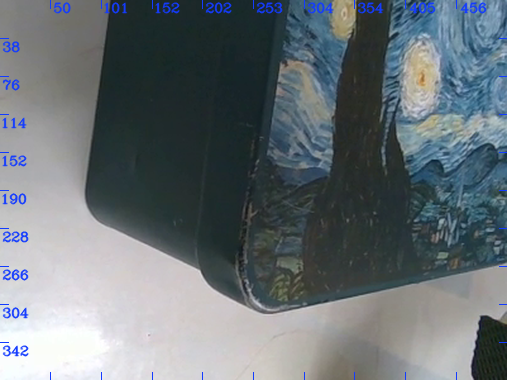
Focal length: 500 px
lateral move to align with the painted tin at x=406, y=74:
right 4.9 centimetres
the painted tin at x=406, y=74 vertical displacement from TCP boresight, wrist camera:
up 3.6 centimetres
